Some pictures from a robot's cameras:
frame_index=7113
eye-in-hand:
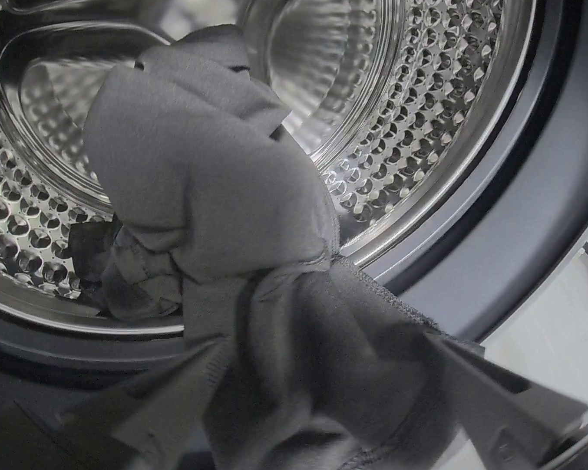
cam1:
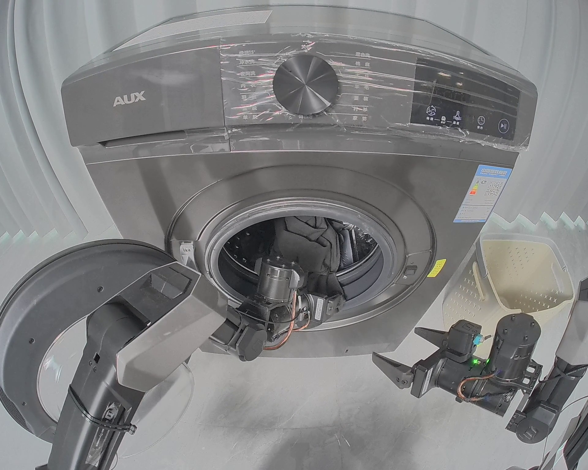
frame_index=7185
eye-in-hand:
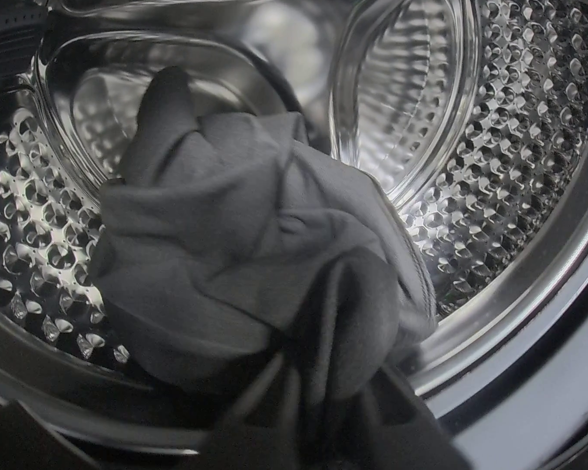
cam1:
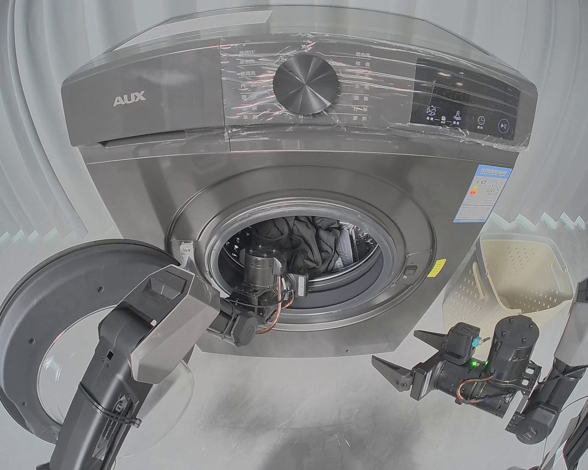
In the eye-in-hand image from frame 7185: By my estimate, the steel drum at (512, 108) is 17.0cm from the camera.
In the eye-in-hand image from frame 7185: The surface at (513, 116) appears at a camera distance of 17.1cm.
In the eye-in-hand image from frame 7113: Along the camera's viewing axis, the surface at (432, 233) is 11.5cm out.
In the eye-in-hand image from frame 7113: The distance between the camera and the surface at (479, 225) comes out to 9.7cm.
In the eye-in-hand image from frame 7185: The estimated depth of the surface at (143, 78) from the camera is 15.7cm.
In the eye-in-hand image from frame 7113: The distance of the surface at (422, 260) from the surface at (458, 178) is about 5.3cm.
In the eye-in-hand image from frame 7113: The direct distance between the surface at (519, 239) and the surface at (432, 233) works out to 4.9cm.
